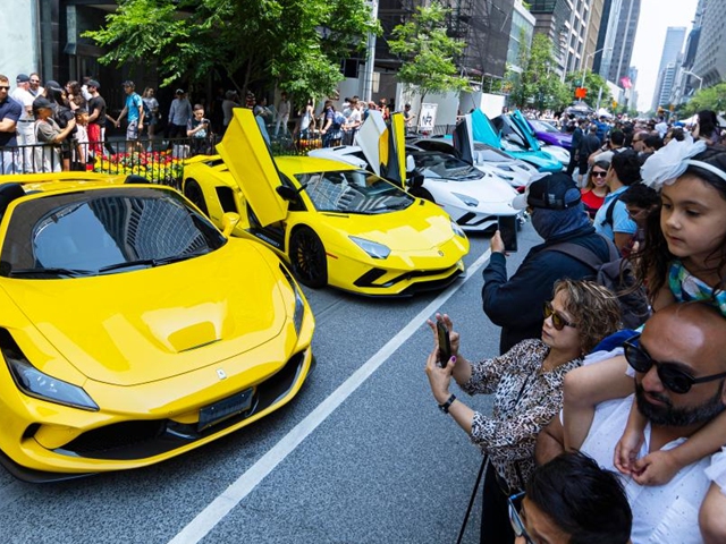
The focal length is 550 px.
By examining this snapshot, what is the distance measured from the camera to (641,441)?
4.76 ft

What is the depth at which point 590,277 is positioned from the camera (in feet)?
9.00

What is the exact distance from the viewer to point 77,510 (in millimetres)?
2811

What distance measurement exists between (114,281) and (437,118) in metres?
30.0

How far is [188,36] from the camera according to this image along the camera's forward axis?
1120 centimetres

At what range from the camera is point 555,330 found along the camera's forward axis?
6.55ft

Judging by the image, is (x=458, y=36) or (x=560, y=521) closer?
(x=560, y=521)

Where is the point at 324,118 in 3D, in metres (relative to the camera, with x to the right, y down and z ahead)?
(-1.14, -4.67, 16.89)

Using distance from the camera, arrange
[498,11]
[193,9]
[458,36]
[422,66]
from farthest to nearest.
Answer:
[498,11]
[458,36]
[422,66]
[193,9]

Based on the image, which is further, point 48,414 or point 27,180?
point 27,180

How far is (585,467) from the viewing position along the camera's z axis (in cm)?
134

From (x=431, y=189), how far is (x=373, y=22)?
5581 millimetres

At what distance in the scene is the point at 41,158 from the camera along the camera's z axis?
8.73m

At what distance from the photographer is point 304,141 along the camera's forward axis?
542 inches

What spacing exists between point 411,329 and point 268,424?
2069 millimetres

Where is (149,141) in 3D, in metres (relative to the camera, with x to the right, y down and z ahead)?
(-3.39, -2.08, 8.95)

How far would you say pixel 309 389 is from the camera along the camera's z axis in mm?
4082

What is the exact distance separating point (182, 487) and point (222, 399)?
0.50 m

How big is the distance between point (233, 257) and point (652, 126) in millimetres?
26056

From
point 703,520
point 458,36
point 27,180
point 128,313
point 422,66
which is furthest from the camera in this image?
point 458,36

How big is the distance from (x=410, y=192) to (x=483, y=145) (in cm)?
537

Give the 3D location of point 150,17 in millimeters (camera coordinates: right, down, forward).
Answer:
(-4148, -4980, 11011)

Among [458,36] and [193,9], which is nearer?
[193,9]
